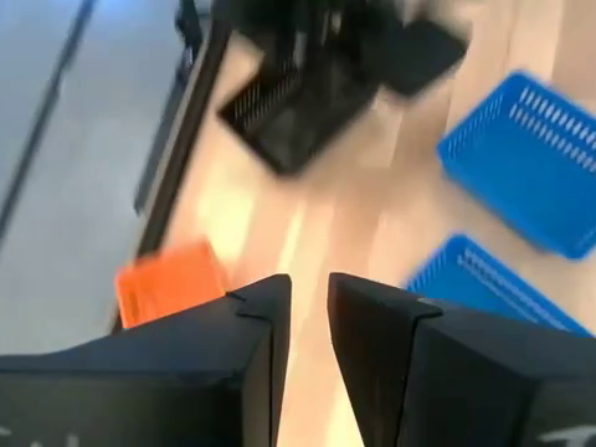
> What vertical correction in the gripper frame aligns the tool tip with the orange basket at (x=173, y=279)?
It's 5.9 inches down in the gripper's frame.
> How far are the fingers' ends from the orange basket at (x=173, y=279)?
approx 14.0 inches
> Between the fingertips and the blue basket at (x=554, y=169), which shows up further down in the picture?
In the picture, the fingertips appear further down.
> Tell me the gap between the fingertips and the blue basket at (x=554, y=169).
I estimate 16.0 inches.
